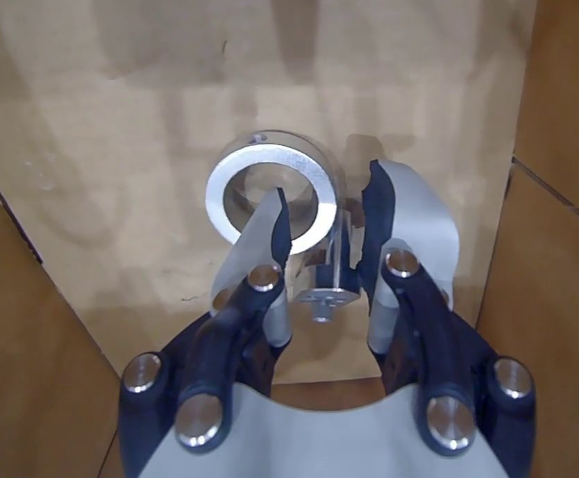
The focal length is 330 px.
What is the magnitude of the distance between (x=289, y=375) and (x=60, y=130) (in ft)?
0.582

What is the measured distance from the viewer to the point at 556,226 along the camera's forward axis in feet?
0.330

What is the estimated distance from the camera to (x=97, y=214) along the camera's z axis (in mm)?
153

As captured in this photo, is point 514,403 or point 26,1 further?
point 26,1

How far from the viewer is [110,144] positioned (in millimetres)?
132

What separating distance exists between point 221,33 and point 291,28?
23 mm

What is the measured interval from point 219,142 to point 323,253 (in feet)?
0.190

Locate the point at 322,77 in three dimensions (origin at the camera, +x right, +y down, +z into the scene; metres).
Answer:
(0.010, -0.056, 0.109)

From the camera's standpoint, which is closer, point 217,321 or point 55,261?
point 217,321

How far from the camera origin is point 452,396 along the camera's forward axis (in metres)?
0.060

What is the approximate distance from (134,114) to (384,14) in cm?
9.6

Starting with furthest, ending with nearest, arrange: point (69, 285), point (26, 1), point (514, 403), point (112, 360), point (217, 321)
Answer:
1. point (112, 360)
2. point (69, 285)
3. point (26, 1)
4. point (217, 321)
5. point (514, 403)

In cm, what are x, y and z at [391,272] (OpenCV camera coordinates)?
(2.6, 0.9, 8.7)

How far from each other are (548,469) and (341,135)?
0.529 feet

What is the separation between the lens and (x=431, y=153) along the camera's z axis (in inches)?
4.83

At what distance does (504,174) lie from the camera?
12.5 centimetres

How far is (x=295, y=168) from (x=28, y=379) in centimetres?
15.5

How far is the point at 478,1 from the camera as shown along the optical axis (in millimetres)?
88

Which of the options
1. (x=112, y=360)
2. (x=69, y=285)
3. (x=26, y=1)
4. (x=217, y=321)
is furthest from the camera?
(x=112, y=360)

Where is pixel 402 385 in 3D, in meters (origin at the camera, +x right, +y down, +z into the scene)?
(0.025, 0.033, 0.076)

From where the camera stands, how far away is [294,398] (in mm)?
222

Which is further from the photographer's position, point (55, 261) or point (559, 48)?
point (55, 261)

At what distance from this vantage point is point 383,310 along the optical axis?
0.089 meters
